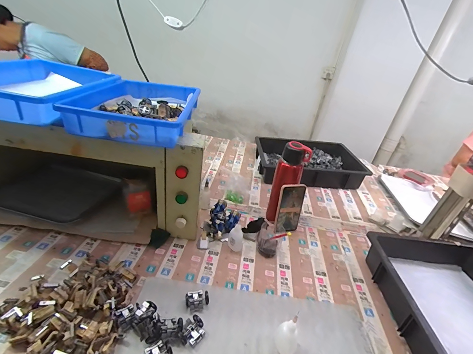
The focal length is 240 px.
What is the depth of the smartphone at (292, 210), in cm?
71.2
